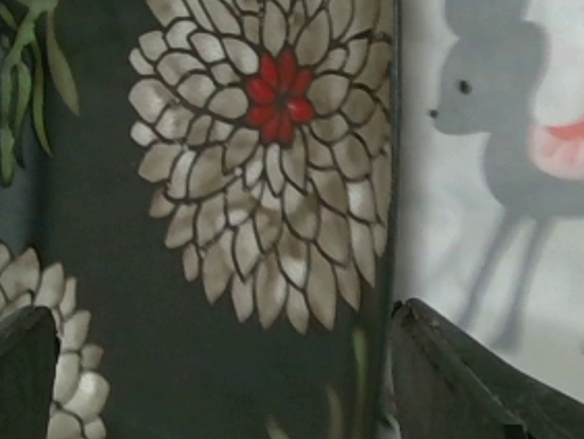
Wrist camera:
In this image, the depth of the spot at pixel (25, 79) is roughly 320mm.
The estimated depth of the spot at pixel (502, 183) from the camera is 217mm.
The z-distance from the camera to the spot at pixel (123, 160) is 303mm.
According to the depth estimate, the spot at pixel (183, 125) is 283mm from the camera.
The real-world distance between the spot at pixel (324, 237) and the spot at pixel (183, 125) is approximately 72mm.
